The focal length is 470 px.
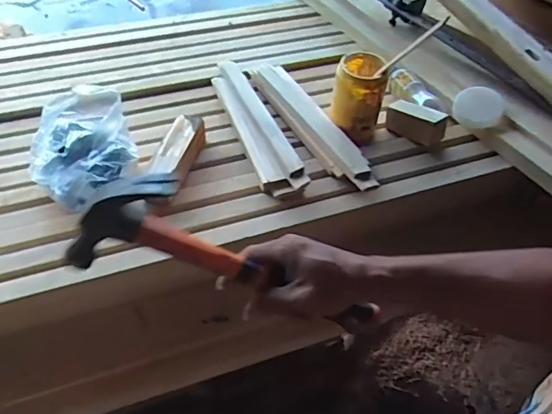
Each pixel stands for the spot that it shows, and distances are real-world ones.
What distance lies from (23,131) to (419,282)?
2.525 feet

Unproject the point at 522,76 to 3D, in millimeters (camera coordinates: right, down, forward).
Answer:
(466, -247, 882)

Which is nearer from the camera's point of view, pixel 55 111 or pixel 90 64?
pixel 55 111

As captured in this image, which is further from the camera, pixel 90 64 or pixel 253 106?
pixel 90 64

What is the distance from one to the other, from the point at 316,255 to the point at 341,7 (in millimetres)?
833

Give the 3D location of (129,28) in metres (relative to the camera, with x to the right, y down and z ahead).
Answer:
(-0.350, -0.428, 1.112)

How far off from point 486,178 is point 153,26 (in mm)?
804

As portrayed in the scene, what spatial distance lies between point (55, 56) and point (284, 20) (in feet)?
1.741

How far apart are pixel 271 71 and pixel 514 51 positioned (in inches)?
18.43

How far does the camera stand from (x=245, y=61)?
1.012 metres

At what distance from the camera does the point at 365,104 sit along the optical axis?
2.708ft

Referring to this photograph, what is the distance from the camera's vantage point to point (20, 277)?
675 millimetres

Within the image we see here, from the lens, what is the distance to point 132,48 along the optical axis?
104.1 cm

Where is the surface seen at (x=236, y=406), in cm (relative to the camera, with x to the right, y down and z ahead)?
(-11.8, 59.1, 137.5)

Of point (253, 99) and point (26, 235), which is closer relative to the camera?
point (26, 235)

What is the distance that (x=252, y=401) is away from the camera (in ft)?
4.552

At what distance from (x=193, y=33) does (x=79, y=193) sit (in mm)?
513

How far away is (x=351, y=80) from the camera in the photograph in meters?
0.792

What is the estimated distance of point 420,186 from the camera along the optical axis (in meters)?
0.822

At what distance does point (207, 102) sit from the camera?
0.962 meters

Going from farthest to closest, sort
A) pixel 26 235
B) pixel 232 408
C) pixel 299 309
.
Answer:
pixel 232 408
pixel 26 235
pixel 299 309

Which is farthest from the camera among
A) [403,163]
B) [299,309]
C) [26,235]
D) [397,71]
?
[397,71]

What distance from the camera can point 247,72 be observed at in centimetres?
99.3
